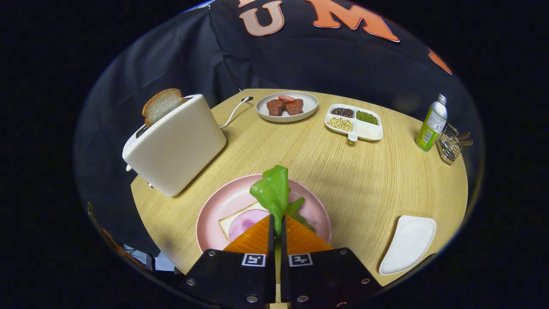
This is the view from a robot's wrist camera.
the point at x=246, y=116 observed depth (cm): 45
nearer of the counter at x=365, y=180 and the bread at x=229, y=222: bread
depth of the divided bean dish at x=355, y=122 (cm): 32
